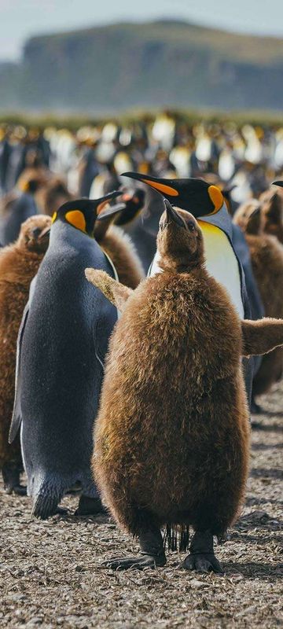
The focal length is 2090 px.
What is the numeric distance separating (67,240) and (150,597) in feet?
10.7

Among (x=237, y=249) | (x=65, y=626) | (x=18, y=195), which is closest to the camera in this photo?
(x=65, y=626)

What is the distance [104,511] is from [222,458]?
2611 mm

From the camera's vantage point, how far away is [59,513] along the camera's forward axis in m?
9.58

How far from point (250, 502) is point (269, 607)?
3827 millimetres

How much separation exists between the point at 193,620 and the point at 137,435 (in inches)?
40.3

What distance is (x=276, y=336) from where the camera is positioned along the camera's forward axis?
283 inches

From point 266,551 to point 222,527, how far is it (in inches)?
34.9

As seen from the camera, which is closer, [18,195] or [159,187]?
[159,187]

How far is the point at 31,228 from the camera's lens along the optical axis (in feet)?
34.5

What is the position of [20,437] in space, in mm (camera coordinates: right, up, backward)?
(-588, -596, -10109)

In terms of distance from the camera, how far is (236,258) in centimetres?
979

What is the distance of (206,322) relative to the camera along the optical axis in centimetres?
714

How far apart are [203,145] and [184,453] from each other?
175 ft

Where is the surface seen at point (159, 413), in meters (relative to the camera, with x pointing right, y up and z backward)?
(0.06, -0.33, -7.05)

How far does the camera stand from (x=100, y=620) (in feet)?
20.4

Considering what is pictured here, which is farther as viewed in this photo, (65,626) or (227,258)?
(227,258)

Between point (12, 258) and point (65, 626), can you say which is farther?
point (12, 258)

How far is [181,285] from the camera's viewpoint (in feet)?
23.9

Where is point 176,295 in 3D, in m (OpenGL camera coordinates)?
(0.12, 0.07, -7.25)

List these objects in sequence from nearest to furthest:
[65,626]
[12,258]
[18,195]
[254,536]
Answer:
[65,626], [254,536], [12,258], [18,195]

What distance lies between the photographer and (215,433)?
277 inches

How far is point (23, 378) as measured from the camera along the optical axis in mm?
9445
